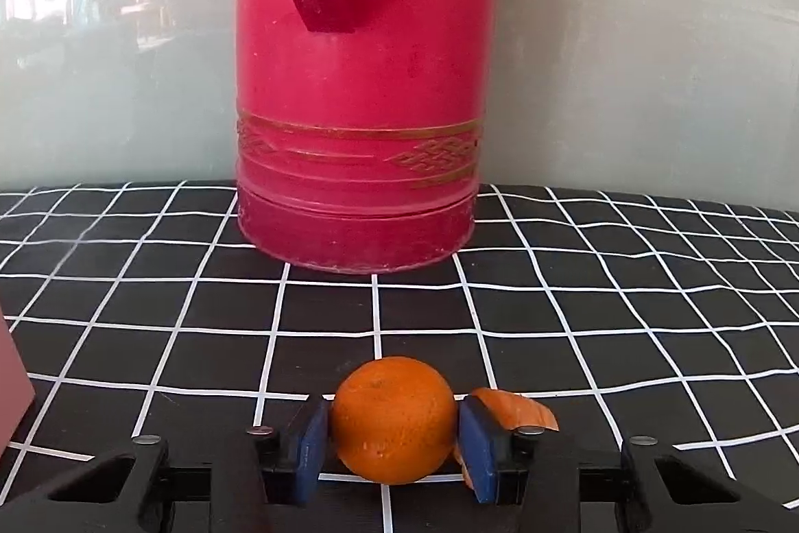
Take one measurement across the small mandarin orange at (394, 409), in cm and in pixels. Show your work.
Actual span ≈ 3.7 cm
Opposite edges: (394, 356), (394, 485)
Span in the image = 485 - 356 = 129 px
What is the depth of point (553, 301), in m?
0.255
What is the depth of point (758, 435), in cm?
17.7
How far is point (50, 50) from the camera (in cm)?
30.8
